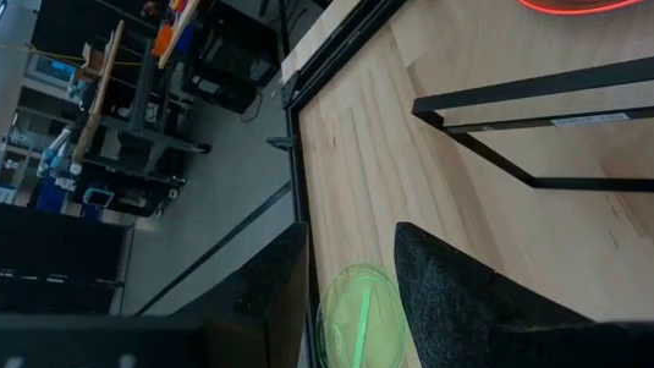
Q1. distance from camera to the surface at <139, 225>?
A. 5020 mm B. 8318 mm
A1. A

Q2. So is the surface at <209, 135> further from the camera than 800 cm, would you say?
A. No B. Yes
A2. A

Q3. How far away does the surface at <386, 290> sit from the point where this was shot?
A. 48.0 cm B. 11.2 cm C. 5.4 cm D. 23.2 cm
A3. A

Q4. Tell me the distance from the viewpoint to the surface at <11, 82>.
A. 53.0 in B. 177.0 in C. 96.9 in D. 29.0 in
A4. B

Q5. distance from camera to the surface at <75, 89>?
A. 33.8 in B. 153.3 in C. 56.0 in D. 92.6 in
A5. B

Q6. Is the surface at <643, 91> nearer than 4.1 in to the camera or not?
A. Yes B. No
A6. B

